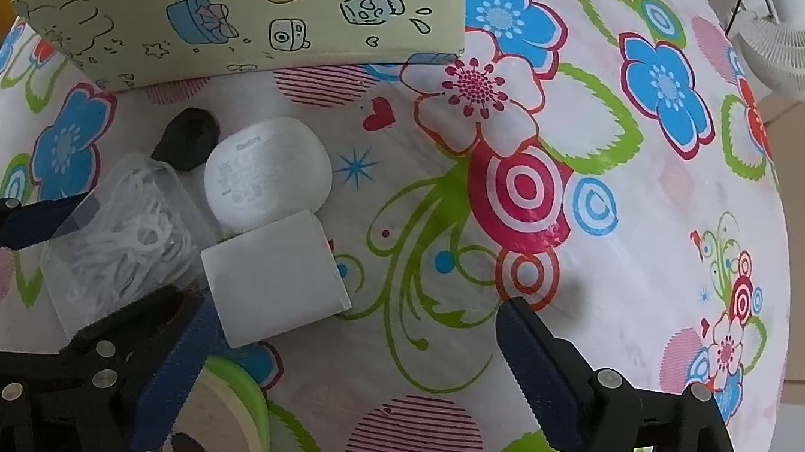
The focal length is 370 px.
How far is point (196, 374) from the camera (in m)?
0.089
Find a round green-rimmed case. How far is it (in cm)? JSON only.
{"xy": [215, 436], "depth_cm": 11.5}
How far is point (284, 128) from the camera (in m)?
0.145
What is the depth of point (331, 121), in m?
0.164
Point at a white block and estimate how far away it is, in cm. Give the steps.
Position in the image: (277, 278)
Edges: (254, 229), (292, 329)
Size in the image = √((292 - 254)² + (329 - 229)²) = 107 px
Real size ≈ 3.8 cm
Depth = focal length × real size / size in the image = 370 × 3.8 / 107 = 13.1 cm
